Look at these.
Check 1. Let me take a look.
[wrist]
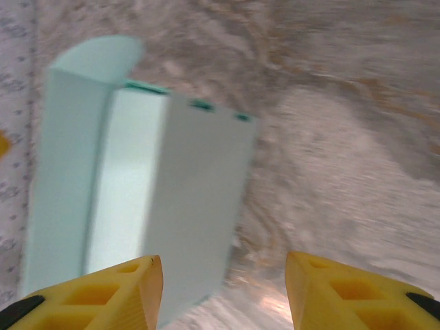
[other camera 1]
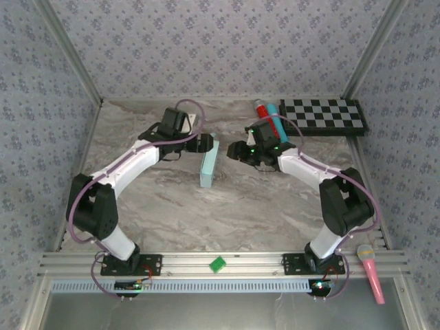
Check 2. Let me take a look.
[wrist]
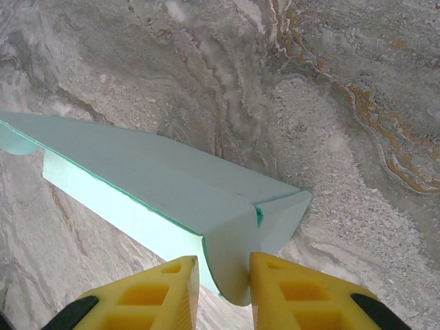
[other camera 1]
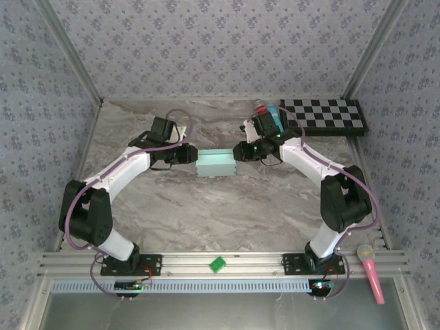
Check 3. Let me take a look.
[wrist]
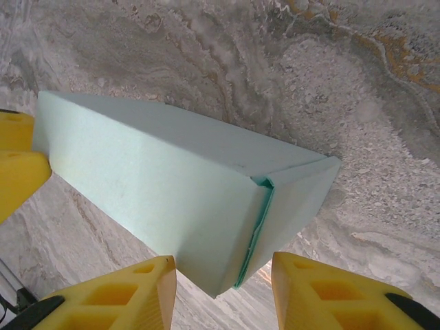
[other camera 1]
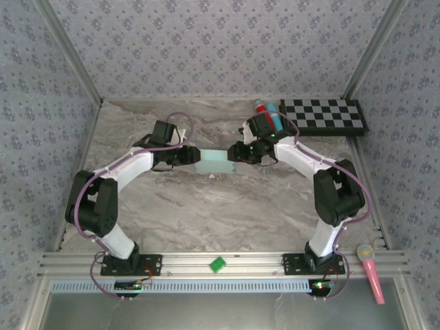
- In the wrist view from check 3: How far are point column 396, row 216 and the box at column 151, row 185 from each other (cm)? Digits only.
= 13.5
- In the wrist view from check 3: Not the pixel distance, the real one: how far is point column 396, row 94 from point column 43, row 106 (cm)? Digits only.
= 19.9
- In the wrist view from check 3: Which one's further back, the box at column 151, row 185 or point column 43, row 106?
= point column 43, row 106
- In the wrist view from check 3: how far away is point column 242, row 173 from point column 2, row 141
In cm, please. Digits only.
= 17.3
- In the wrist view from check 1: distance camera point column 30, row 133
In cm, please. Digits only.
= 57.3
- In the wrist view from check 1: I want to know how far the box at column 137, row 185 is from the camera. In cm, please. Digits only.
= 14.1
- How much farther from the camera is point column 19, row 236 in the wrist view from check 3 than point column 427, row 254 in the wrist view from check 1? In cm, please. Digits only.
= 32.0
